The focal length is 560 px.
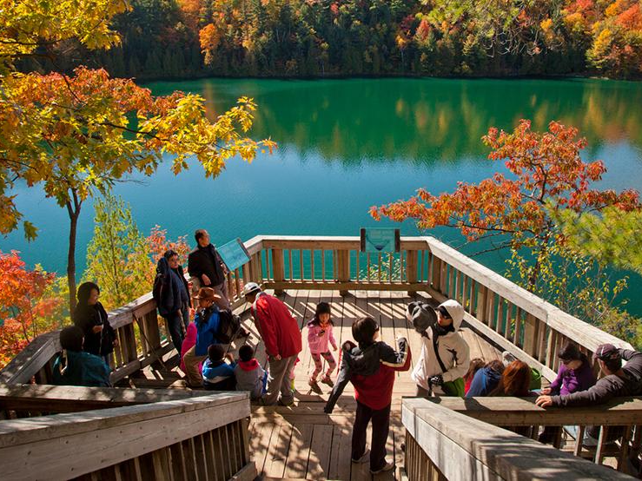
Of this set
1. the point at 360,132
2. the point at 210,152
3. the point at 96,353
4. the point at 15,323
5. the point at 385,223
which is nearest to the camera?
the point at 96,353

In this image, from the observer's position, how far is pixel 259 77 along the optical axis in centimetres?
6646

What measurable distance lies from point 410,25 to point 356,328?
6172 centimetres

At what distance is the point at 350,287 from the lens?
6934 mm

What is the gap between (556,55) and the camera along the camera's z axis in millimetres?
56192

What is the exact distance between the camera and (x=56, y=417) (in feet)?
5.87

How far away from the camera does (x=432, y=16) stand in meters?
5.88

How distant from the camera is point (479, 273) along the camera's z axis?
17.8ft

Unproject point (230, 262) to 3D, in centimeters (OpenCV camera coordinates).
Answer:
(-98, 24, 610)

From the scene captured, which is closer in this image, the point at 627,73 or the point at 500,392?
the point at 500,392

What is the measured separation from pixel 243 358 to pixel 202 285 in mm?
1555

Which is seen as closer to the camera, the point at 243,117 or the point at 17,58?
the point at 17,58

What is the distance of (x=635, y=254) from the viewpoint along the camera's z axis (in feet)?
18.8

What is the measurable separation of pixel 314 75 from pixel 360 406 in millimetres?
66649

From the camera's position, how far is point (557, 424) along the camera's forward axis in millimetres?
2799

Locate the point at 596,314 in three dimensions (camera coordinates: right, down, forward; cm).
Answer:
(565, 152, 1130)

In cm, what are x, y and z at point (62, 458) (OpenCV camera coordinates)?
(-77, 65, 168)

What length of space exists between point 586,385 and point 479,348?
224 cm

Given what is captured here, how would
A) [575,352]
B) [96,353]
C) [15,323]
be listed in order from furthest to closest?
[15,323], [96,353], [575,352]

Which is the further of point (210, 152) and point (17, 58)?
point (210, 152)

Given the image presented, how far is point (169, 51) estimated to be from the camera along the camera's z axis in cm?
6502

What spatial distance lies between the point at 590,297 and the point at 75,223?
10.8m

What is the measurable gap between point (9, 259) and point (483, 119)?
32.0 meters
